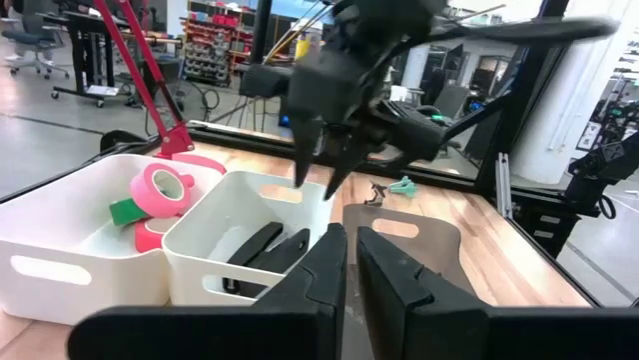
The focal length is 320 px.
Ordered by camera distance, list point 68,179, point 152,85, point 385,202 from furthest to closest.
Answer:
point 385,202
point 152,85
point 68,179

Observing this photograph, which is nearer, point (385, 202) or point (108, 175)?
point (108, 175)

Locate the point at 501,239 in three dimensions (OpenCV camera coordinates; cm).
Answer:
(32.9, 10.3, 58.9)

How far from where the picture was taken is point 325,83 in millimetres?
230

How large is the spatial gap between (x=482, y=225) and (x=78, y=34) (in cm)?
431.5

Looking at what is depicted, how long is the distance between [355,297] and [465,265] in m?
0.227

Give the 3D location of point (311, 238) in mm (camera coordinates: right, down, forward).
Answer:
(-15, 71, 419)

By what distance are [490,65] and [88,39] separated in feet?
14.313

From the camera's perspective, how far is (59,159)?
2.288 metres

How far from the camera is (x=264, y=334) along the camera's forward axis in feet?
0.117

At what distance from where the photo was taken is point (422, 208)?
65.7 cm

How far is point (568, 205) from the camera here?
2.580 feet

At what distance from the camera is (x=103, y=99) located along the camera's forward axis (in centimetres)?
354.0

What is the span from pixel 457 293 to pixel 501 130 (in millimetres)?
807

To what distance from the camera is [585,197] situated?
774 millimetres

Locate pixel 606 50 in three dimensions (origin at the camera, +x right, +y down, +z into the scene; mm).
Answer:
(2939, -1371, 3309)

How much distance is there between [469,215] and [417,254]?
10.33 inches

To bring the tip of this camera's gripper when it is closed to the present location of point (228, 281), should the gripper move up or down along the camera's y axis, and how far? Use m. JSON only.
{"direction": "down", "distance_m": 0.077}

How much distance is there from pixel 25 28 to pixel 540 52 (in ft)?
16.206

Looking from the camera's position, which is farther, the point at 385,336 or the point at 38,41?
the point at 38,41

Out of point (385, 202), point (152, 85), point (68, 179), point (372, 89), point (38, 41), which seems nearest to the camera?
point (372, 89)

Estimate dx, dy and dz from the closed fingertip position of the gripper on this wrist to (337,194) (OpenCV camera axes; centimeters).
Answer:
(2.1, 0.3, 53.4)

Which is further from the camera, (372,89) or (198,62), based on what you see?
(198,62)

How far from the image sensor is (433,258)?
0.463 m

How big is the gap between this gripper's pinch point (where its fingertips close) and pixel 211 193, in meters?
0.278

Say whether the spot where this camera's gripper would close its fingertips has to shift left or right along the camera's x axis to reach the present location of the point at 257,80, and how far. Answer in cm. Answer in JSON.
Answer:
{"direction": "left", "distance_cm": 6.9}

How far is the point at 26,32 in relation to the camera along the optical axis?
3.554m
